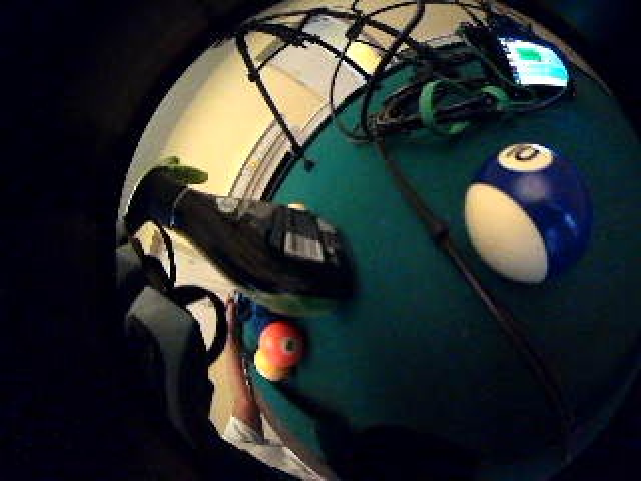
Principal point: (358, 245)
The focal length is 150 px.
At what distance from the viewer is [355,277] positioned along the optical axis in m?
0.148

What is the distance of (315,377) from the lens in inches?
5.39

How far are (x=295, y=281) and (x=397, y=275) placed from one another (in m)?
0.077

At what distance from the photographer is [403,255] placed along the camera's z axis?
4.70 inches

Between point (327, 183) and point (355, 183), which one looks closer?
point (355, 183)

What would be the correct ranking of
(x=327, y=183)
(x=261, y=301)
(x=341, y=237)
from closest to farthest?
(x=261, y=301) → (x=341, y=237) → (x=327, y=183)

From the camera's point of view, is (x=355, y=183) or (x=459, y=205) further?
(x=355, y=183)

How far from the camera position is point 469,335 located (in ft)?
0.219

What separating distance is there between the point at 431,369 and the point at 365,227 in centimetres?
14.0

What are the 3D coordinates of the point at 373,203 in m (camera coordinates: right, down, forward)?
(0.017, -0.048, 0.167)

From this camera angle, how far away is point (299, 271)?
0.107m

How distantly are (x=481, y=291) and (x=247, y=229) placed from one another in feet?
0.528

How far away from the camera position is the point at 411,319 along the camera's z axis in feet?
0.317

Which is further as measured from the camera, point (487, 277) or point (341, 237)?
point (341, 237)

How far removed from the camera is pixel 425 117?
0.090 metres

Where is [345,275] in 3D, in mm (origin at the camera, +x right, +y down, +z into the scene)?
(-12, 28, 139)

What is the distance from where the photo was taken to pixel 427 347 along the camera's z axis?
0.081 meters

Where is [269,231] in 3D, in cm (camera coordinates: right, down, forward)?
(-7.5, -1.2, 11.7)

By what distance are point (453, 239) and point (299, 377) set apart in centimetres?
24.5

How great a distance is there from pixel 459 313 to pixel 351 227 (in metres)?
0.141

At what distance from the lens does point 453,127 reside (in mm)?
105

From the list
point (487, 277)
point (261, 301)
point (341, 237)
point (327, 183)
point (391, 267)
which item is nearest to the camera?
point (487, 277)

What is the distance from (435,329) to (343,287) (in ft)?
0.265
